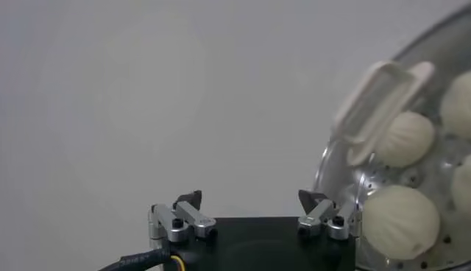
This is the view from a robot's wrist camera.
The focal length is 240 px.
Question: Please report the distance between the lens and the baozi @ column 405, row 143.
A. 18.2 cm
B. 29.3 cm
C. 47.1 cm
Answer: B

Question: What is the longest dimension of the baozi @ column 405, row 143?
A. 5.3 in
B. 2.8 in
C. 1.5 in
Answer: B

